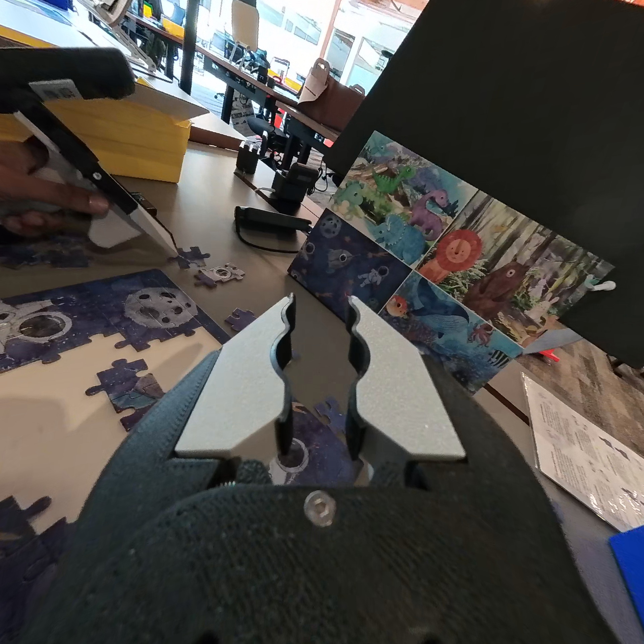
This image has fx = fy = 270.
How far away does the printed sheet near (589, 456) sit from the point where this was shot?
Answer:
approximately 389 mm
Please report the distance between the lens and the puzzle near (104, 313).
Answer:
approximately 242 mm
Estimate the camera's range to the spot at (359, 304).
Answer:
approximately 124 mm
Compute the depth of the spot at (243, 119) in camera coordinates.
Answer:
approximately 2914 mm
